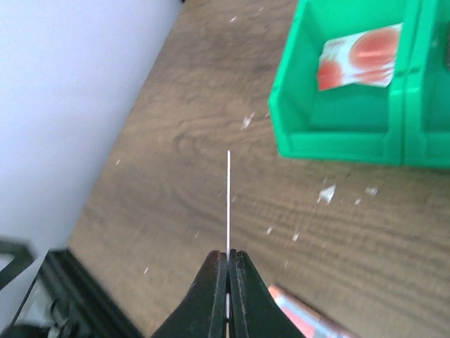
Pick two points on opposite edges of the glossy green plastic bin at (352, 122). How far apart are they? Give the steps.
Real size: about 12.2 cm
Edges: (278, 69), (405, 84)
Size in pixels = sqrt((405 - 278)^2 + (84 - 69)^2) = 128 px
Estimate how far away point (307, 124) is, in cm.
33.2
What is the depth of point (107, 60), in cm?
63.9
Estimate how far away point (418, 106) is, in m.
0.20
